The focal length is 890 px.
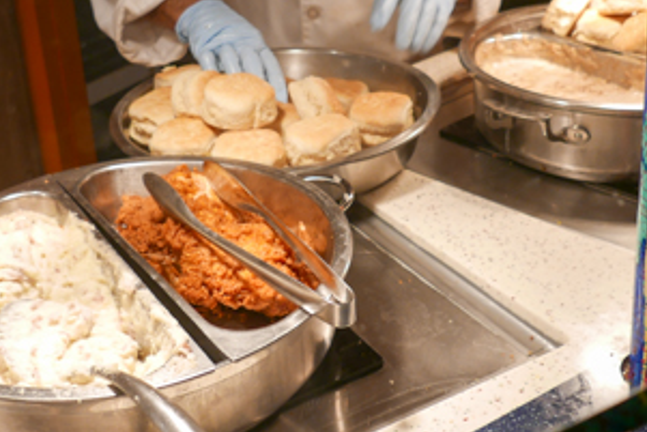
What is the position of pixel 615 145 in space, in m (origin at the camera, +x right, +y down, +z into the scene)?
(0.38, -0.09, 1.15)

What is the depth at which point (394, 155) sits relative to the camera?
1.17m

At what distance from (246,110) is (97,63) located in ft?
0.44

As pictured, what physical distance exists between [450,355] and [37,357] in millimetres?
381

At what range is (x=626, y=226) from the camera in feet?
3.68

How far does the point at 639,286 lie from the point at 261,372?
38 cm

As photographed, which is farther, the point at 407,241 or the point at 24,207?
the point at 407,241

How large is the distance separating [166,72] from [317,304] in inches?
8.4

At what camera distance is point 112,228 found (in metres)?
0.71

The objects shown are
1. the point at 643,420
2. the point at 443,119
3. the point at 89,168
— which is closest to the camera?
the point at 643,420

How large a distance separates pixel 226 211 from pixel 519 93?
555 millimetres

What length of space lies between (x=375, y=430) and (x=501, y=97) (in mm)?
565

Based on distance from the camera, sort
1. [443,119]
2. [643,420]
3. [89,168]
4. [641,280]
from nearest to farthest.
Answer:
[643,420]
[89,168]
[641,280]
[443,119]

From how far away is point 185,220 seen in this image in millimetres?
732

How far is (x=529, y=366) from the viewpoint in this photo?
2.97ft

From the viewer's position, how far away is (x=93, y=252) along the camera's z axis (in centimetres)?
71

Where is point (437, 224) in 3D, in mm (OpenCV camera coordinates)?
(147, 9, 1156)

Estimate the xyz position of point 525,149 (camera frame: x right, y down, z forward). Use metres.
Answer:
(0.28, -0.09, 1.24)

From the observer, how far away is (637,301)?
33.7 inches

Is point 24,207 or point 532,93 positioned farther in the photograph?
point 532,93

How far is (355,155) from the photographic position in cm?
96

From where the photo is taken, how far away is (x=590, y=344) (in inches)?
37.0

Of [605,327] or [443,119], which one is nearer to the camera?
[605,327]
